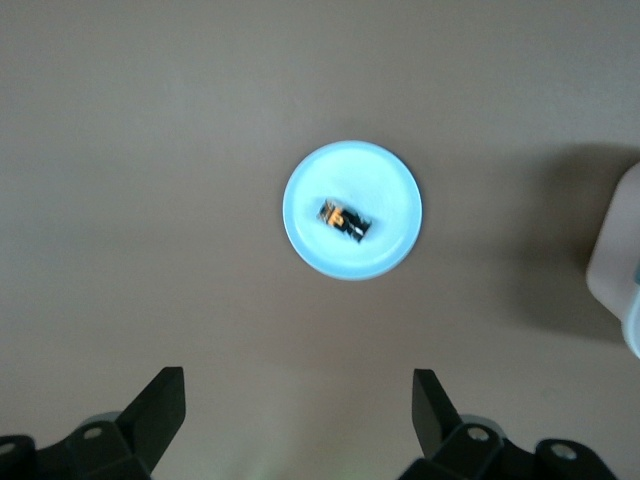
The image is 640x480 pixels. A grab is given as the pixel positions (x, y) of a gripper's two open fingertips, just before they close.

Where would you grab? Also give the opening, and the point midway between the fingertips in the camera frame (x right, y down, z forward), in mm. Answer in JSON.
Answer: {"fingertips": [[335, 232], [354, 202]], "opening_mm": 49, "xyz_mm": [30, -36, 528]}

